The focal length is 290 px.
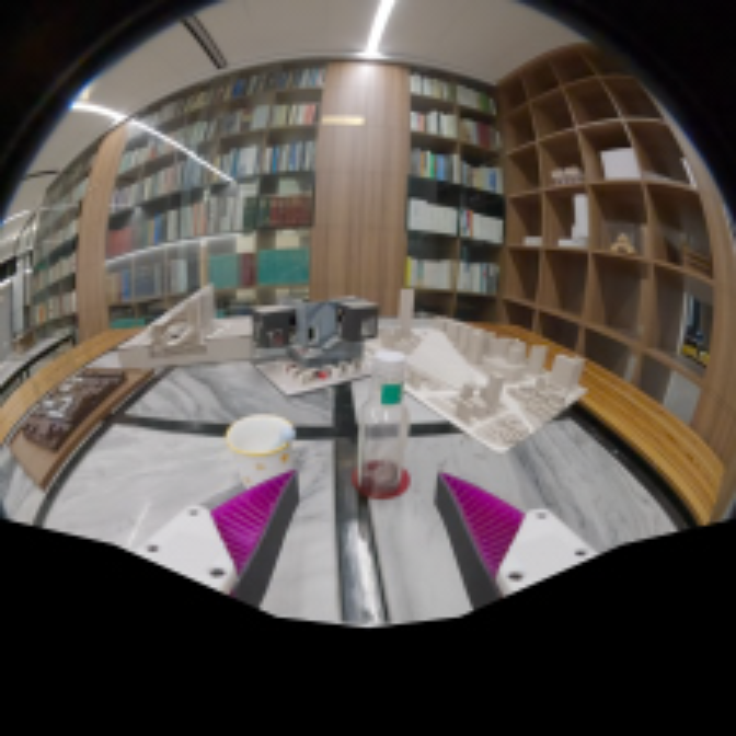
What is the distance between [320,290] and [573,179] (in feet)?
7.15

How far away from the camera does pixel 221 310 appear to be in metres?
2.37

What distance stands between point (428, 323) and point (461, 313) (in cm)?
140.8

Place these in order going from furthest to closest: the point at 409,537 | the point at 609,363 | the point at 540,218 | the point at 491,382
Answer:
the point at 540,218 > the point at 609,363 > the point at 491,382 > the point at 409,537

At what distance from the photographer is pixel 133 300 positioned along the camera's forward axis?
199.9 centimetres

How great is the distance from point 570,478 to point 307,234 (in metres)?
2.30

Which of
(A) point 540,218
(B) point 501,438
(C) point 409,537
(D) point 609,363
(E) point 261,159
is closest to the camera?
(C) point 409,537

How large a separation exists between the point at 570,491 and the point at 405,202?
2.31 meters

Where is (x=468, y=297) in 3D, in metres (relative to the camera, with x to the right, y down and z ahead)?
(1.011, -0.708, 2.742)

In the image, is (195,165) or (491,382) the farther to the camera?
(195,165)

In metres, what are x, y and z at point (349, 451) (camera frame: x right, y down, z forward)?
(-0.033, 0.150, 0.493)

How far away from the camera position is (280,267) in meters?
2.13

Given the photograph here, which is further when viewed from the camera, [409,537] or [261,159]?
[261,159]

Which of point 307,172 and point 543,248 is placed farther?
point 307,172

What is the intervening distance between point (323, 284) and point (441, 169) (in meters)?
1.45

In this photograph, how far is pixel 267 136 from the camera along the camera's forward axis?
1.72 metres

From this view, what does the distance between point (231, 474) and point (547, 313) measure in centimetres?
243.4

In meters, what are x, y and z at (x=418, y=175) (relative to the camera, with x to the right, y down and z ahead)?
(0.421, -1.598, 1.987)

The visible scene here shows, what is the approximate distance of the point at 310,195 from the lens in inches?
80.99

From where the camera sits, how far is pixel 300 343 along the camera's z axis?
75.6cm

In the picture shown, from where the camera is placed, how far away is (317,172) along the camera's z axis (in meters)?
1.89

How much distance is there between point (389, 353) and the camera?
1.146 ft

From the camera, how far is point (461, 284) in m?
2.39
